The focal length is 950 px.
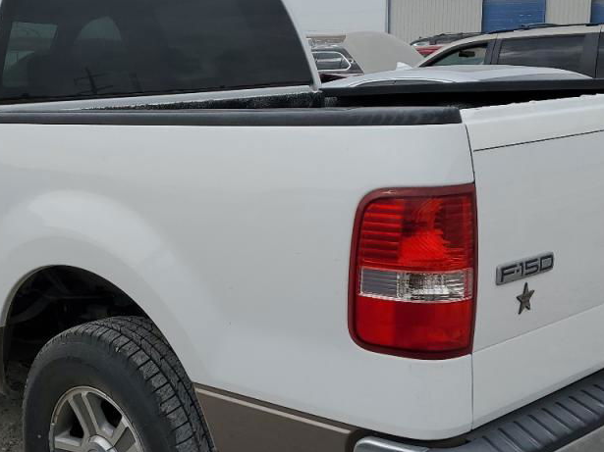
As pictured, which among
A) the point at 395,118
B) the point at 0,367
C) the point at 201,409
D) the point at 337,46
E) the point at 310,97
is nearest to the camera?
the point at 395,118

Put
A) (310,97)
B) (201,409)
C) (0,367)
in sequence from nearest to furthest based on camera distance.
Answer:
(201,409), (0,367), (310,97)

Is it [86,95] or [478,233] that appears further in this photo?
[86,95]

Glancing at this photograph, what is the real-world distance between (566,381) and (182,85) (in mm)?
2022

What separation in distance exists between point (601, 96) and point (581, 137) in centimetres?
25

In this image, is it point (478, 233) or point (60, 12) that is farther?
point (60, 12)

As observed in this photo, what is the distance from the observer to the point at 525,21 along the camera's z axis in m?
40.1

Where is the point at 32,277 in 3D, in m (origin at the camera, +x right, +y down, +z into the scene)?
(-0.83, 0.16, 2.86)

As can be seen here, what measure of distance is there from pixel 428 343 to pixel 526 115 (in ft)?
1.76

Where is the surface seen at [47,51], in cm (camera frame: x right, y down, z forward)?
(-91, -63, 335)

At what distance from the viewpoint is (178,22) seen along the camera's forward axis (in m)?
3.76

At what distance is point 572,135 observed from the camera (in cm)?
220

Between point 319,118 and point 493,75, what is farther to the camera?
point 493,75

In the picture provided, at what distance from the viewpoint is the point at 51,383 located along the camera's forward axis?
2.75 meters

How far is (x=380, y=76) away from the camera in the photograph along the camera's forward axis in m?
4.40

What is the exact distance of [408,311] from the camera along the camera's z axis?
1999mm

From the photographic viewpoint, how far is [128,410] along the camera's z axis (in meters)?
2.51

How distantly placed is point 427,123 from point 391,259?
287mm

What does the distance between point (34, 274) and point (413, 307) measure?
1310 mm

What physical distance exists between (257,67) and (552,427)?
235 centimetres

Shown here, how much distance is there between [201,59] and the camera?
3.83 m

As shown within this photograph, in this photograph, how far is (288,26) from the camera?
4.28 metres

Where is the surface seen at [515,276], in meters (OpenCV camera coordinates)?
(0.45, 0.11, 2.09)
